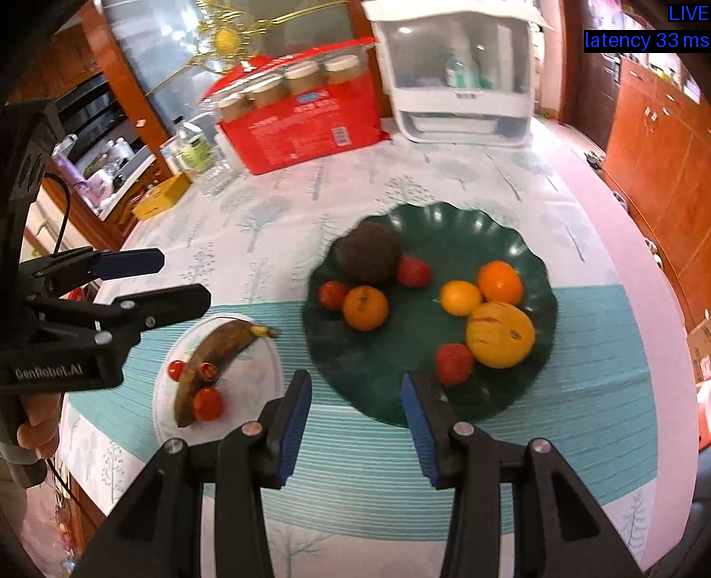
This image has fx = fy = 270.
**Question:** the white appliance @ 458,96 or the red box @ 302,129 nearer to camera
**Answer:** The white appliance.

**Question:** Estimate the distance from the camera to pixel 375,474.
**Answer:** 189 mm.

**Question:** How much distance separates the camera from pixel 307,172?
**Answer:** 448 mm.

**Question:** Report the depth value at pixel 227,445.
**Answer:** 66 mm.

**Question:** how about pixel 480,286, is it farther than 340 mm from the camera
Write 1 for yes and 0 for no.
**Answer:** 0

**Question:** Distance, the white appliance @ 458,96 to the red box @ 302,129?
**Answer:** 273 mm.

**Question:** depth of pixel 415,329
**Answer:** 239 mm.

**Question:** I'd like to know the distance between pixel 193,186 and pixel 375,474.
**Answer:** 757 mm.

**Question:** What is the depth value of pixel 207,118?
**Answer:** 460 mm.

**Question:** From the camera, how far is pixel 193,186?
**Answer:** 585 mm.

